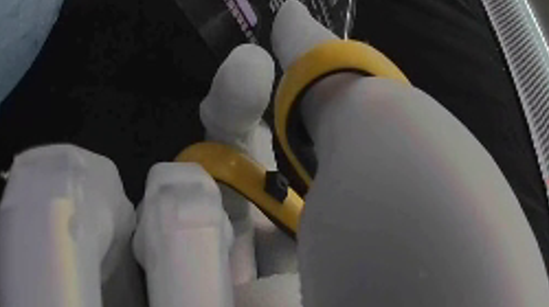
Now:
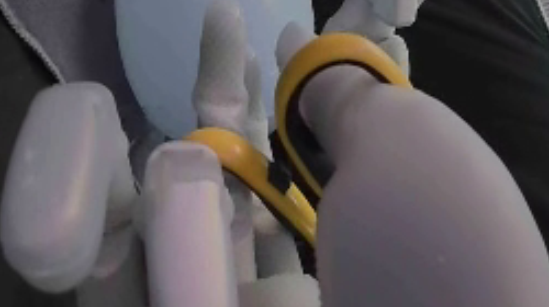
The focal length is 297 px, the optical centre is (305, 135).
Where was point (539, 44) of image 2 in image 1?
[474, 18]
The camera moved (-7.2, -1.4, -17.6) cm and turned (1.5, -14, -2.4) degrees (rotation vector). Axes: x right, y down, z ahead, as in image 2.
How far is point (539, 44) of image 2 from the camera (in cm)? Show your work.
Same point in image 1: (474, 18)
Lens distortion: too large to triangulate
Depth ≈ 122.6 cm
